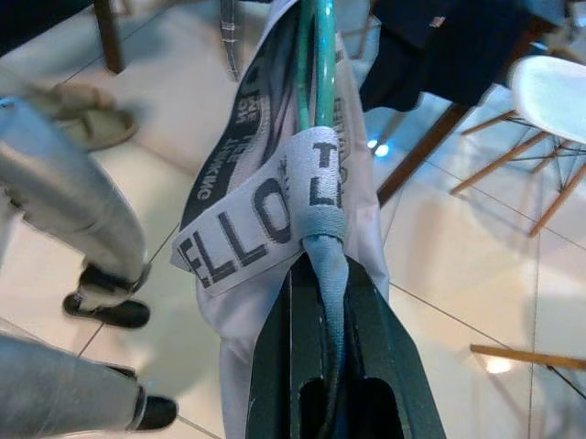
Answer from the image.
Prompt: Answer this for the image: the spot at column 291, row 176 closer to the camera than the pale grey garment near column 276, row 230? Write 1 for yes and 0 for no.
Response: 1

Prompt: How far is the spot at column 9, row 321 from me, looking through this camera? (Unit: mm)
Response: 806 millimeters

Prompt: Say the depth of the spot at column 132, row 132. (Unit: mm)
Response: 1052 millimeters

